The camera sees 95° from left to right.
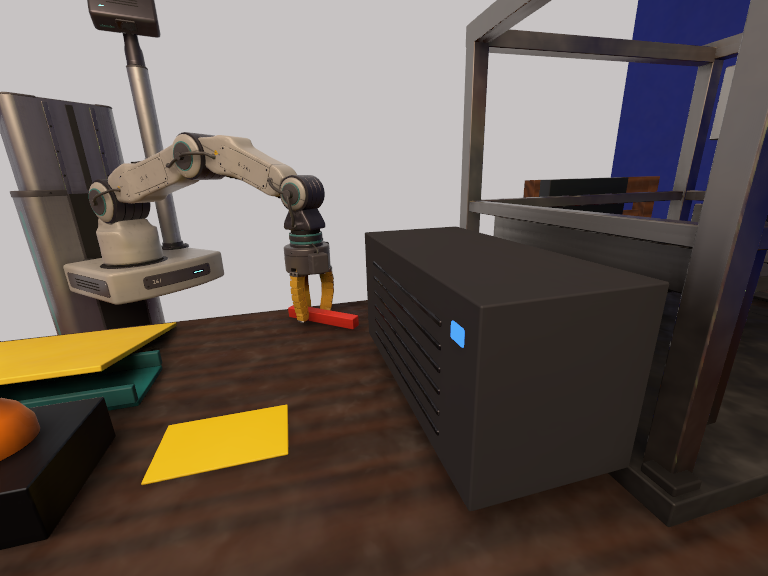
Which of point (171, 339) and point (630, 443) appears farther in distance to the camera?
point (171, 339)

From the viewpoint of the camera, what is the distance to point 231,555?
278mm

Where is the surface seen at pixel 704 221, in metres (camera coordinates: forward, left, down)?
(0.256, -0.233, -0.048)

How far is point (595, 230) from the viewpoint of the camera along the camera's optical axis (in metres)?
0.353

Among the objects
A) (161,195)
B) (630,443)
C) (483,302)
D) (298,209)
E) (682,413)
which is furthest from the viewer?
(161,195)

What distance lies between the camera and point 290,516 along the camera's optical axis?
309 mm

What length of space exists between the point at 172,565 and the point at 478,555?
9.31 inches

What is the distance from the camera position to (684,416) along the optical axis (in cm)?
28.4

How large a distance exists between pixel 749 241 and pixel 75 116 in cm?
135.4

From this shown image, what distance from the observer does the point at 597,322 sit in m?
0.258

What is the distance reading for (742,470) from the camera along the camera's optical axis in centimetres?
31.2

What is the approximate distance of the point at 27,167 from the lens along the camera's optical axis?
879 millimetres

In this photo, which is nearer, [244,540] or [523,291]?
[523,291]

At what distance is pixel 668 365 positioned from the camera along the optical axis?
0.292 meters

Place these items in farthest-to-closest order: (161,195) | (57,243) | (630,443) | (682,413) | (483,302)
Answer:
1. (57,243)
2. (161,195)
3. (630,443)
4. (682,413)
5. (483,302)

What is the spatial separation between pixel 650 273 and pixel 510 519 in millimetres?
252

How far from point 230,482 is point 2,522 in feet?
0.545

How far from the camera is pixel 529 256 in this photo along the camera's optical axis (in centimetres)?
36.2

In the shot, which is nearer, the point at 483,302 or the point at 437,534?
the point at 483,302

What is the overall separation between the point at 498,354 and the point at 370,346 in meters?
0.393

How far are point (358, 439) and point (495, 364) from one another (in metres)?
0.221

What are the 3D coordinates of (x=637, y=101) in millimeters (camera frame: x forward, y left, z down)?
(2591, -1863, -1371)

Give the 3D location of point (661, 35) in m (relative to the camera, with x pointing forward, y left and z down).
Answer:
(2.386, -1.879, -1.710)
